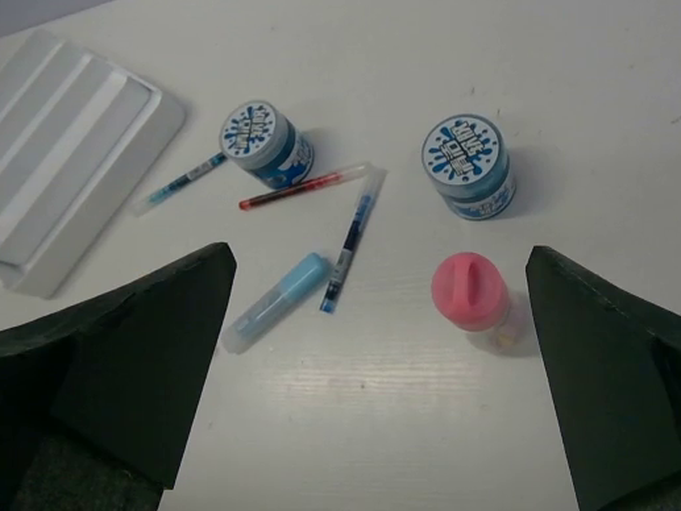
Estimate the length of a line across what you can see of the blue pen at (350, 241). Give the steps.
Real span ≈ 14.0 cm
Edge pixels: (325, 310), (378, 168)
Span in the image = sqrt((378 - 325)^2 + (310 - 168)^2) = 152 px
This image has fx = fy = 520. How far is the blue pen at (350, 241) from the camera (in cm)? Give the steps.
Depth = focal length * real span / span in the image = 520 * 14.0 / 152 = 47.9 cm
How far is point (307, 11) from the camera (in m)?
0.616
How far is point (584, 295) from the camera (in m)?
0.103
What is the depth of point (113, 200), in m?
0.581
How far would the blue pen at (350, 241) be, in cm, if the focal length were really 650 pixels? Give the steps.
Depth = focal length * real span / span in the image = 650 * 14.0 / 152 = 59.9 cm
